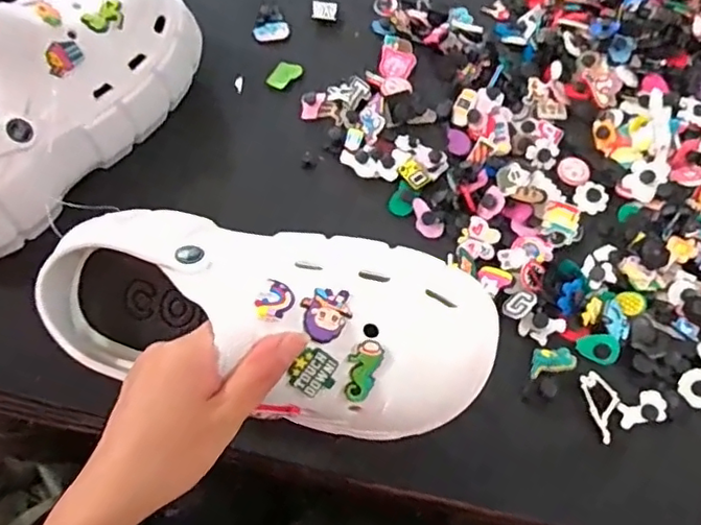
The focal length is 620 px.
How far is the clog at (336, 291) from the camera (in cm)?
35.1
